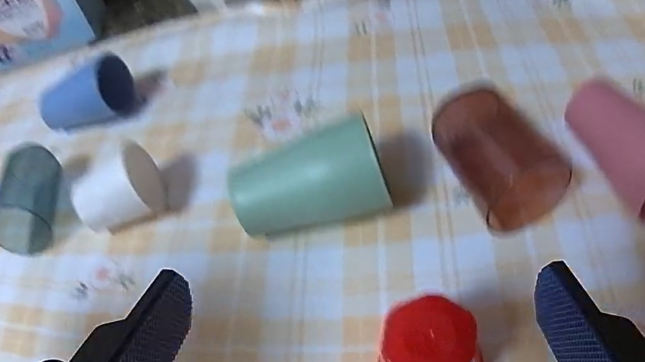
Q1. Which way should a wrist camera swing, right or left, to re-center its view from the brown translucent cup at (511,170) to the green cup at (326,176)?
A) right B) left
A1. B

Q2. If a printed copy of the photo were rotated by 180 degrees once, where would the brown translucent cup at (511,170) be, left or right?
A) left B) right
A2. A

